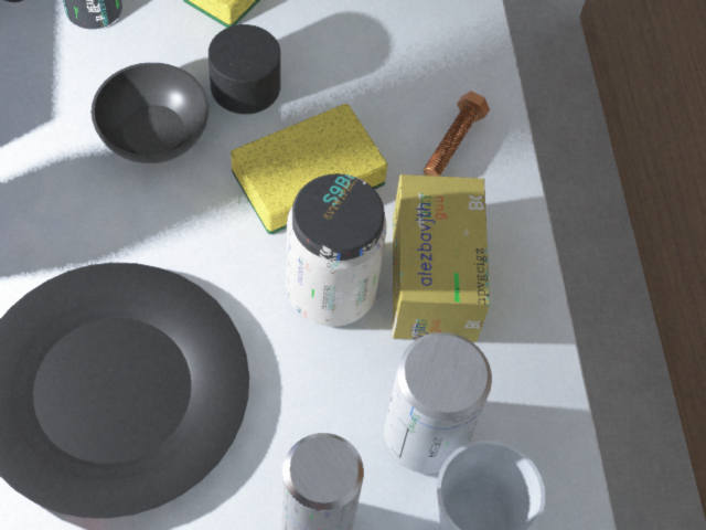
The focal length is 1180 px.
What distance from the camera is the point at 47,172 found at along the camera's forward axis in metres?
1.017

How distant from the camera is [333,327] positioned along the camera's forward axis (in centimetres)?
96.2

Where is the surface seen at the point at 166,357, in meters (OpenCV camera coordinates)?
(-0.149, 0.073, 0.937)

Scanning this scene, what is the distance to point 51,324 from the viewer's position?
36.97 inches

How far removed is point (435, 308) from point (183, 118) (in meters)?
0.301

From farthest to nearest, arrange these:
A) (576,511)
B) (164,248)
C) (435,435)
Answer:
1. (164,248)
2. (576,511)
3. (435,435)

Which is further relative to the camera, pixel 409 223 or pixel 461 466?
pixel 409 223

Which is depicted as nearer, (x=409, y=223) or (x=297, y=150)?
(x=409, y=223)

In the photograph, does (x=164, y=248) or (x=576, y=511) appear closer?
(x=576, y=511)

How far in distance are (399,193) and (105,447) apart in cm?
30.5

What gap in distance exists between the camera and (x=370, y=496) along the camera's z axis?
2.941 feet

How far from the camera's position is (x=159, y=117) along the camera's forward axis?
1046 millimetres

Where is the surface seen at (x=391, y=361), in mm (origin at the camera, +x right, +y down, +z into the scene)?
(31, 78, 951)

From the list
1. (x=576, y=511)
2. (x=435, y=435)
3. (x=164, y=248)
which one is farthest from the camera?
(x=164, y=248)

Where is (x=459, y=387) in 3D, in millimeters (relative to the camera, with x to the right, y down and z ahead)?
(73, 84, 811)

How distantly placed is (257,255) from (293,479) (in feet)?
0.904

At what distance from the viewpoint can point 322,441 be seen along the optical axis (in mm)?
774

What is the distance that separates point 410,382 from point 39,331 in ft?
1.035

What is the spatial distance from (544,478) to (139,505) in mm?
308

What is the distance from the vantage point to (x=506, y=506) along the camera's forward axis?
887 millimetres

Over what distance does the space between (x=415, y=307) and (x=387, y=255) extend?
3.91 inches

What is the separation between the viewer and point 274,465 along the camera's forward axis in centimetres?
90.3

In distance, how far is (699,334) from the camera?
61.18 inches
